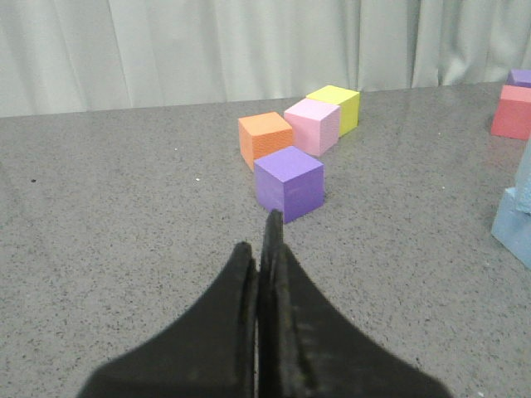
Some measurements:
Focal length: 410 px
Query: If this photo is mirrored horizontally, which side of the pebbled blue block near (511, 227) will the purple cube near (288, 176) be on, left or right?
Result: right
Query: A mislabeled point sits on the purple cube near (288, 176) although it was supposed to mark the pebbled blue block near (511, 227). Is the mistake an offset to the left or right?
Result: left
